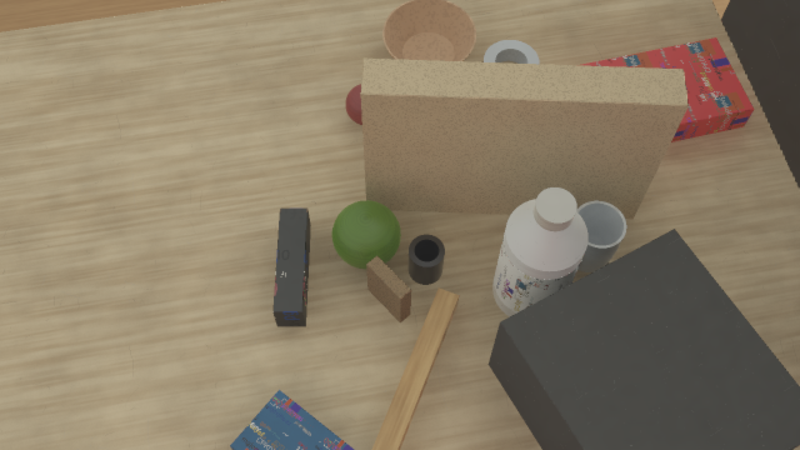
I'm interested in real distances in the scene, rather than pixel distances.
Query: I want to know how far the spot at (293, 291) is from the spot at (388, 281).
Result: 81 mm
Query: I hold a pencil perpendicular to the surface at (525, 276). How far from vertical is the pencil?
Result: 90 deg
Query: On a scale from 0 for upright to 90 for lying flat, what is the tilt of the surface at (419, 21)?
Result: 36 deg
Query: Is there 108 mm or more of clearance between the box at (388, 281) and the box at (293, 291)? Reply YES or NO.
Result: NO
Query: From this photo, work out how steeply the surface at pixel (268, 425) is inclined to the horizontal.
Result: 0 deg
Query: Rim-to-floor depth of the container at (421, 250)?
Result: 30 mm
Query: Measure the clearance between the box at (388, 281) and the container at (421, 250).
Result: 24 mm
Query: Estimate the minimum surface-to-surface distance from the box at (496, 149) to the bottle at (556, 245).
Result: 41 mm
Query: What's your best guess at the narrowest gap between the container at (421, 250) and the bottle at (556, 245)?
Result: 45 mm
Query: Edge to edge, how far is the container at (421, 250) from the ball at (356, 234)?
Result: 10 mm
